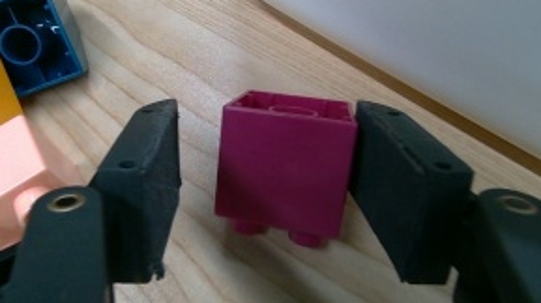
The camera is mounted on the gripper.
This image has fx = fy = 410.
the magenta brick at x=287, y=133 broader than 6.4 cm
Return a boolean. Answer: False
